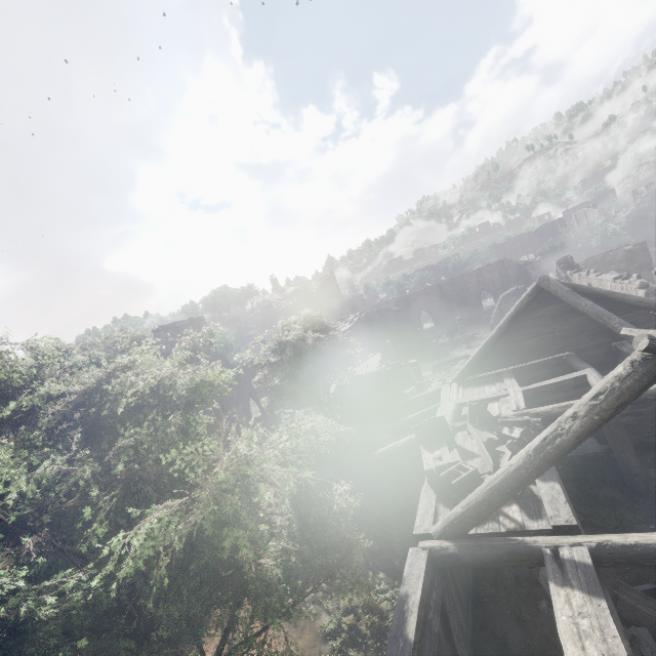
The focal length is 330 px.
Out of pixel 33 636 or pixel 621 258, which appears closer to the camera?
pixel 33 636

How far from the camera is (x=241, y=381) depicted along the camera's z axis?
25781 mm

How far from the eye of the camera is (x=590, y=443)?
12.0 meters

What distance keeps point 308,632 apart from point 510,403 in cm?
858

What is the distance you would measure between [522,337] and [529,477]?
9.53 m

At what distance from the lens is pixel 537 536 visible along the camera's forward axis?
5.59 m

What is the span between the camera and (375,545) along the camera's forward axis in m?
10.4

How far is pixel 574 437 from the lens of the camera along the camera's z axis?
4.96 m

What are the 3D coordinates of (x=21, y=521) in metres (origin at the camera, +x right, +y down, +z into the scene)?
(-4.32, 2.72, 4.62)

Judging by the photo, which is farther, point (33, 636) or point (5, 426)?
point (5, 426)

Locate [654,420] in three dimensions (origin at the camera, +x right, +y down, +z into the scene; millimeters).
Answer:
(12496, 3551, 12555)

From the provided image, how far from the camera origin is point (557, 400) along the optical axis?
10945 mm

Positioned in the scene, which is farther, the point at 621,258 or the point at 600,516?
the point at 621,258

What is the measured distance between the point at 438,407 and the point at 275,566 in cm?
911

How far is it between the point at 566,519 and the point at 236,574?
5729mm

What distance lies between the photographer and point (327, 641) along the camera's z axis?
7855mm

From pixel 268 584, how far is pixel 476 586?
6608 mm

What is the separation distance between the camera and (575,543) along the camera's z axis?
5.16 m

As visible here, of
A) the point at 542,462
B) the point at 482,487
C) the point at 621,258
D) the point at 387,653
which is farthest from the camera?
the point at 621,258

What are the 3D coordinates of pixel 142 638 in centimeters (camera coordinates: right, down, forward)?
(-266, 445, 471)

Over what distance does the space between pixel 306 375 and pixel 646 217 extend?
8477cm

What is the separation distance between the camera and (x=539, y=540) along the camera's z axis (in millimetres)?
5414

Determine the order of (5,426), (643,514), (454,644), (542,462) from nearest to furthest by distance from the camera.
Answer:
(542,462) → (454,644) → (5,426) → (643,514)
